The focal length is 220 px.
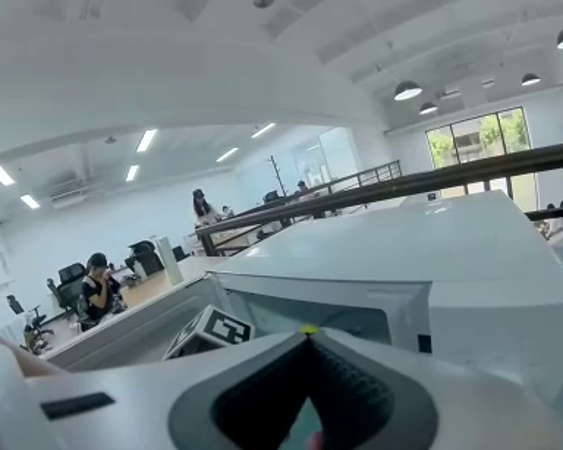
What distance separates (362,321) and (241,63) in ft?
12.197

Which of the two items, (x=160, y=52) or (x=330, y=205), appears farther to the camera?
(x=160, y=52)

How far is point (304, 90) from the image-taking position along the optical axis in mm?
3830

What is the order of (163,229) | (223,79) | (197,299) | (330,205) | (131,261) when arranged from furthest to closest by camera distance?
(163,229), (223,79), (131,261), (330,205), (197,299)

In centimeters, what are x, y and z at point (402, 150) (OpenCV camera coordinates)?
(329.4, -209.8, 538.8)

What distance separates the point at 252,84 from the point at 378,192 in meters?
3.087

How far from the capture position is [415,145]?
519.7cm

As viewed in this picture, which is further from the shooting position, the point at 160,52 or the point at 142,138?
the point at 142,138

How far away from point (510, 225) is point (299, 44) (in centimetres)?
495.1

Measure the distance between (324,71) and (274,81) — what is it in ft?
6.157

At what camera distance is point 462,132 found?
453.9 centimetres

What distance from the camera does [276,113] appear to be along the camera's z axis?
3.325 metres

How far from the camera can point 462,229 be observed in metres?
0.188

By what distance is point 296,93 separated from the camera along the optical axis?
3693 millimetres

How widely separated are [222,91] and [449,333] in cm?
328.6

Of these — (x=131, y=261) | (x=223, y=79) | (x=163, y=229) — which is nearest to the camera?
(x=131, y=261)

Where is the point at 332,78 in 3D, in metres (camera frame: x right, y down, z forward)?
(1.096, -3.426, 4.521)

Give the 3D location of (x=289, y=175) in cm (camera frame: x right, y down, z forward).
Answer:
(19.0, -125.3, 549.3)

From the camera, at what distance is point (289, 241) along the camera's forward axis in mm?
390

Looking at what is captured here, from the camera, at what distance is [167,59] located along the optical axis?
2185 millimetres

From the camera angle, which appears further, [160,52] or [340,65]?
[340,65]

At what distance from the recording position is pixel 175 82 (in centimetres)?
224.8

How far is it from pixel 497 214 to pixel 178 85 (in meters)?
3.019
